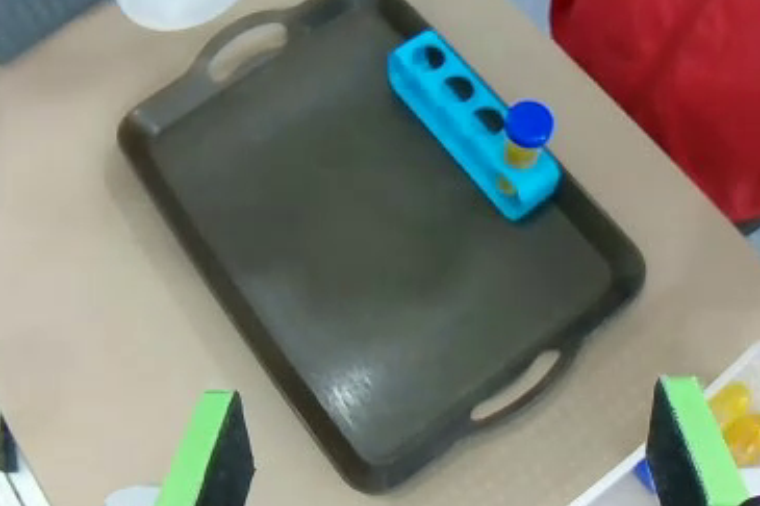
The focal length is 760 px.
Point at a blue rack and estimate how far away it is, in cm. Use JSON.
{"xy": [448, 98], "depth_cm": 61.5}
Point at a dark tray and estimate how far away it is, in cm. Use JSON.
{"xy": [392, 302], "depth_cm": 58.7}
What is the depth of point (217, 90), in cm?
66.5
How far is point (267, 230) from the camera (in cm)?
61.1
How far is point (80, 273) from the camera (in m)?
0.595
